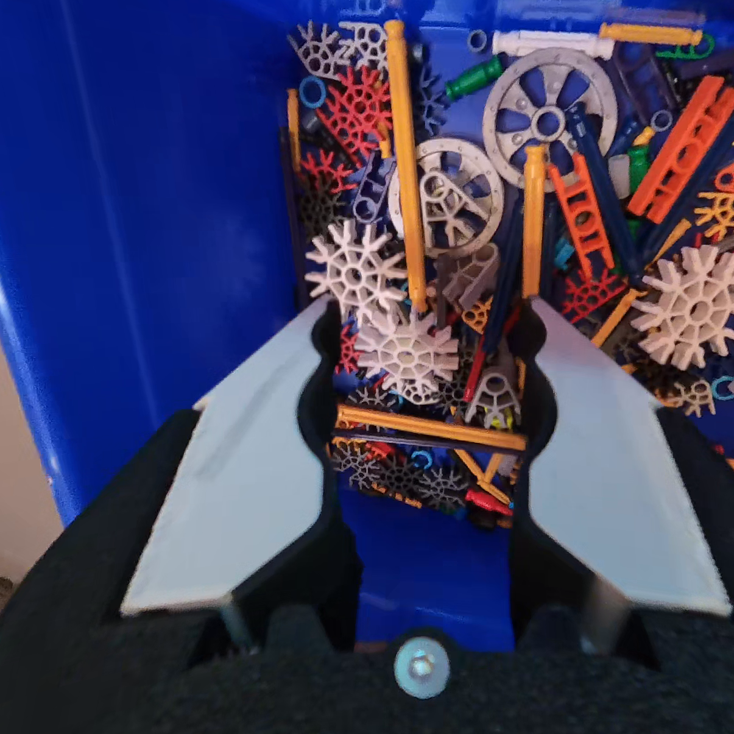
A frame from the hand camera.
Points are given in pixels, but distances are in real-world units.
the spot at (x=626, y=703) to the spot at (x=440, y=87) straight line ... 158mm
the spot at (x=386, y=355) camera range ... 182mm
the spot at (x=630, y=391) distance from the spot at (x=469, y=47) ... 110mm
